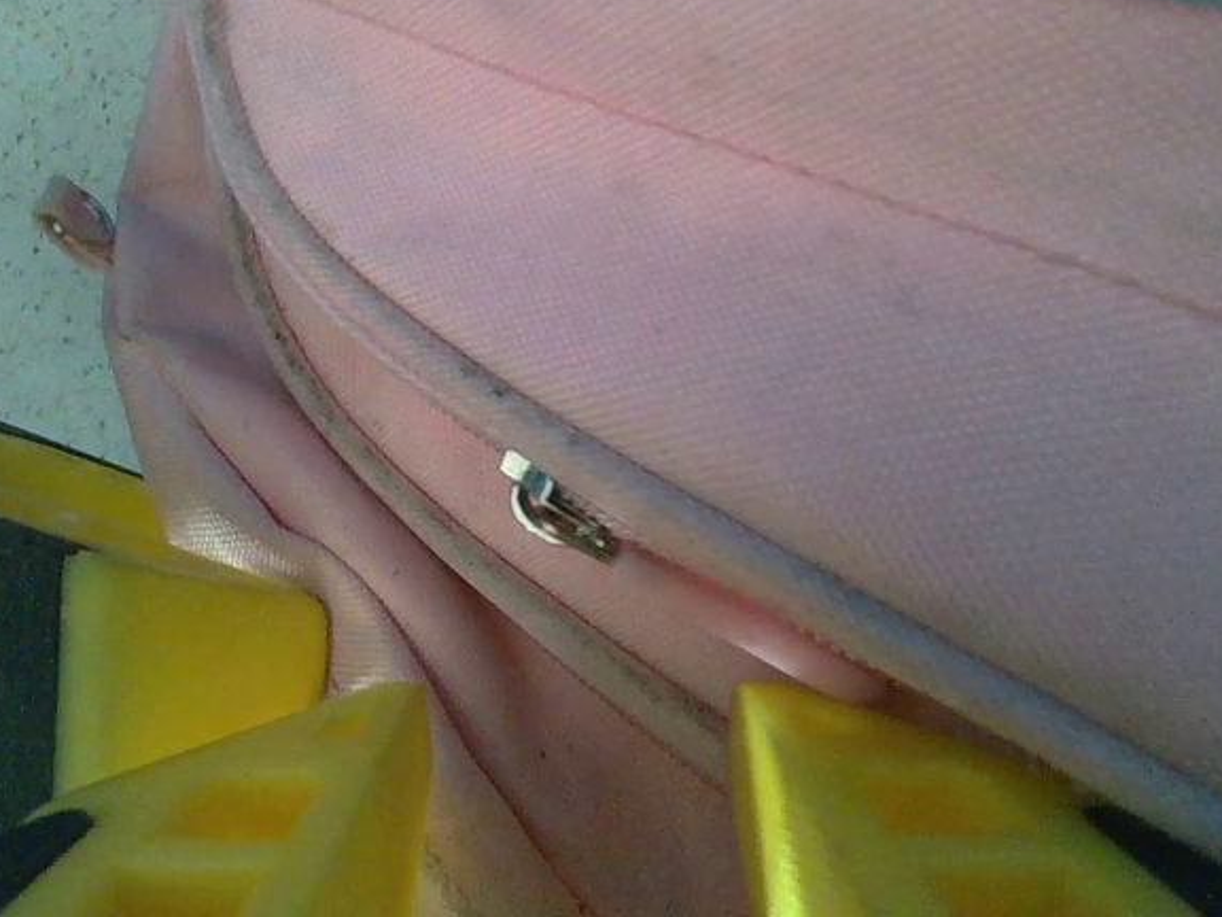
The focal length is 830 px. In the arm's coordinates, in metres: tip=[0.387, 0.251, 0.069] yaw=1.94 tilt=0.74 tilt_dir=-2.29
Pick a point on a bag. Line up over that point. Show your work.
Bag: at (809, 253)
Where the gripper would land: (587, 720)
Offset right in the picture ~ 0.031 m
Offset up in the picture ~ 0.042 m
Picture right, in the arm's axes = (cos(yaw), sin(yaw)) = (cos(1.94), sin(1.94)) = (-0.361, 0.933)
Picture up, in the arm's axes = (-sin(yaw), cos(yaw)) = (-0.933, -0.361)
Move = offset right * picture right + offset up * picture up = 0.031 * (-0.361, 0.933) + 0.042 * (-0.933, -0.361) = (-0.050, 0.014) m
New position = tip + move = (0.387, 0.251) + (-0.050, 0.014) = (0.337, 0.265) m
Distance to move = sqrt((-0.050)**2 + 0.014**2) = 0.052 m
Lined up to begin with (within 0.02 m)? 0.052 >= 0.02, so no
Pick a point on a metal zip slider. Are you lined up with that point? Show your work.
Metal zip slider: at (550, 514)
Where the gripper would land: (587, 720)
Offset right in the picture ~ 0.002 m
Offset up in the picture ~ 0.023 m
Picture right, in the arm's axes = (cos(yaw), sin(yaw)) = (cos(1.94), sin(1.94)) = (-0.361, 0.933)
Picture up, in the arm's axes = (-sin(yaw), cos(yaw)) = (-0.933, -0.361)
Move = offset right * picture right + offset up * picture up = 0.002 * (-0.361, 0.933) + 0.023 * (-0.933, -0.361) = (-0.022, -0.006) m
New position = tip + move = (0.387, 0.251) + (-0.022, -0.006) = (0.365, 0.245) m
Distance to move = sqrt((-0.022)**2 + (-0.006)**2) = 0.023 m
Lined up (within 0.02 m)? 0.023 >= 0.02, so no
